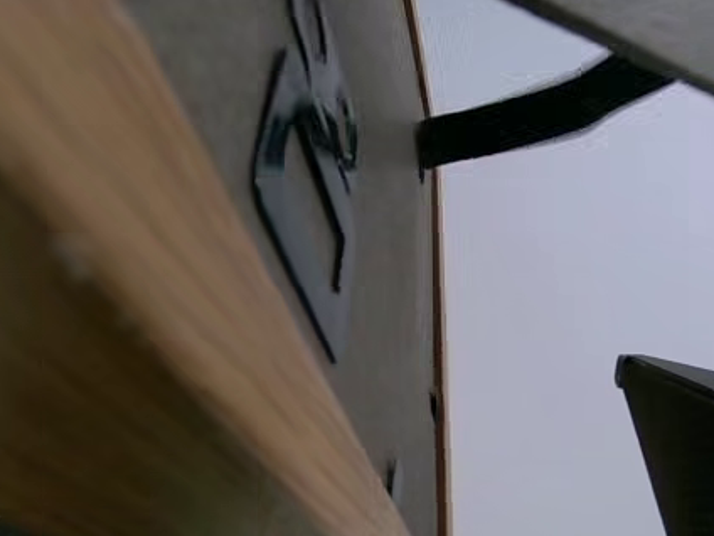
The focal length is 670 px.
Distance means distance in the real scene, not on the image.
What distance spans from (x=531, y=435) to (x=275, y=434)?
557 millimetres

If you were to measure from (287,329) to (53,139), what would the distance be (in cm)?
2.6

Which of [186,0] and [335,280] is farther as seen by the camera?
[335,280]

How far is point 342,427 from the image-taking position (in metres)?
0.064

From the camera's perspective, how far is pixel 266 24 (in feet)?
0.222

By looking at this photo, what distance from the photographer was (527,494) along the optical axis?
0.544 meters

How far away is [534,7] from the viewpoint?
2.48 inches

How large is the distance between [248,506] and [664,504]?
0.215ft

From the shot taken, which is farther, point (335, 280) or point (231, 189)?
point (335, 280)

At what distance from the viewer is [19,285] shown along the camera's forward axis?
0.133 feet

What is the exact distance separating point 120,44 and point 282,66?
33 millimetres

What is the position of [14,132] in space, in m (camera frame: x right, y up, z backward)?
(-0.013, 0.005, -0.025)

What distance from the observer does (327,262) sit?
0.247ft

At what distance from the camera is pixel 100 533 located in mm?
53

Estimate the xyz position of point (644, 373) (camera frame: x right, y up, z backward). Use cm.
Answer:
(4.1, -1.5, -9.4)

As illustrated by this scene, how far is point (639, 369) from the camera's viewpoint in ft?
0.312

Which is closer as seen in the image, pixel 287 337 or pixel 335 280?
pixel 287 337

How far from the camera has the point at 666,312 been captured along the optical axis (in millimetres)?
587

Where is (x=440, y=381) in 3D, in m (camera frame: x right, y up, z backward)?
(0.019, -0.026, -0.151)

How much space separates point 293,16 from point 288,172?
0.072 feet
